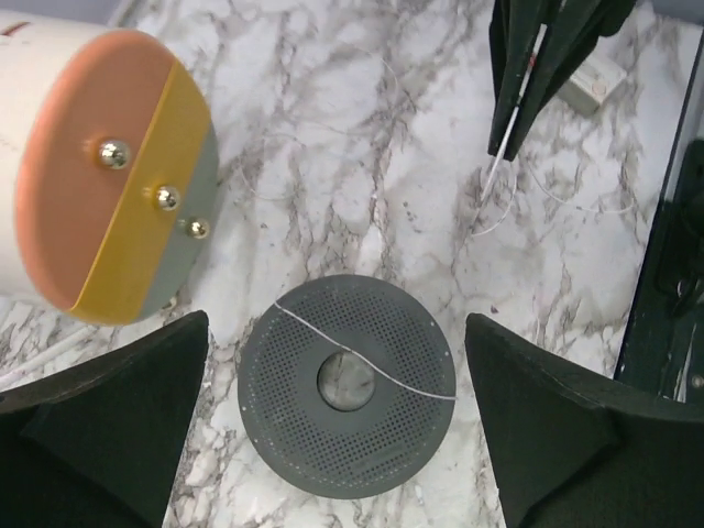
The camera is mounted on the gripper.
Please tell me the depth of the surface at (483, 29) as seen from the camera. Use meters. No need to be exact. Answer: 0.56 meters
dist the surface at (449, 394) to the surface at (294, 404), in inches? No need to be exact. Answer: 6 inches
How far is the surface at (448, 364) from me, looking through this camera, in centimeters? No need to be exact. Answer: 40 centimeters
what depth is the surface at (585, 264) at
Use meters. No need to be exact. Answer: 0.48 meters
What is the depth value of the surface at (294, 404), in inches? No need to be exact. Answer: 15 inches
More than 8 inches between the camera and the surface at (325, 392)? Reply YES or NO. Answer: YES
